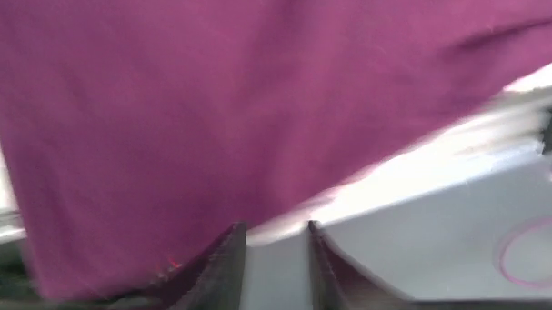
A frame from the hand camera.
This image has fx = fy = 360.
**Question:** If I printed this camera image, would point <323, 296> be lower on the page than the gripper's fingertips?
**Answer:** yes

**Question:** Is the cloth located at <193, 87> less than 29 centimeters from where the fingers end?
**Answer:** yes

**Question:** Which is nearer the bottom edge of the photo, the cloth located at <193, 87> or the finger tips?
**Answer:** the finger tips

